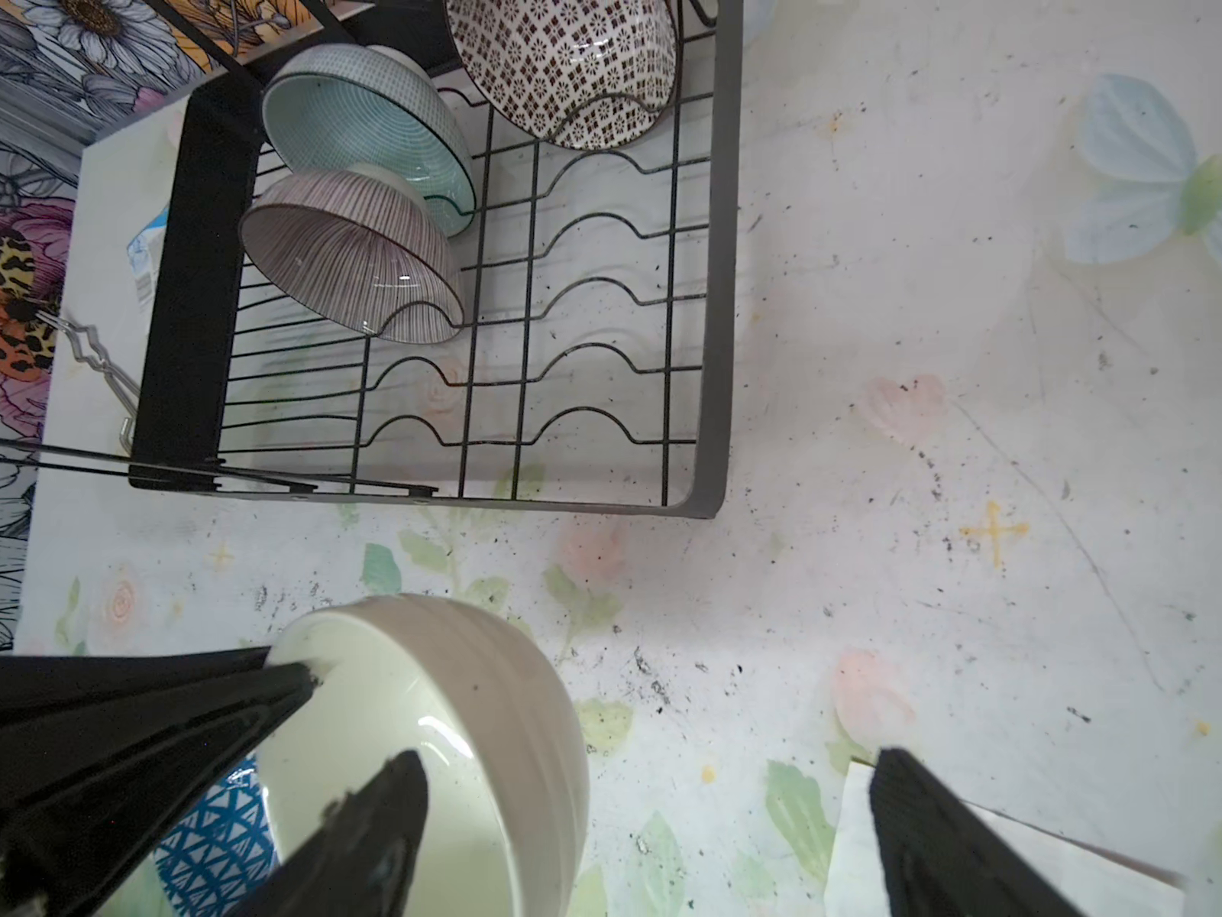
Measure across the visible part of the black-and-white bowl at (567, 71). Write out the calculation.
Physical size ~ 11.2 cm
Edge pixels: (469, 75), (676, 75)
Apparent size = 676 - 469 = 207 px
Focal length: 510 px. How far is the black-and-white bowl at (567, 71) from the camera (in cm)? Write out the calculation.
Depth = focal length * physical size / apparent size = 510 * 11.2 / 207 = 27.6 cm
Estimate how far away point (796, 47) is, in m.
0.285
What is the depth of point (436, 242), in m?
0.278
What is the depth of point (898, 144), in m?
0.260
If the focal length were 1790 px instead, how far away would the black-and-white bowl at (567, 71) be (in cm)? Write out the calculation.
Depth = focal length * physical size / apparent size = 1790 * 11.2 / 207 = 96.9 cm
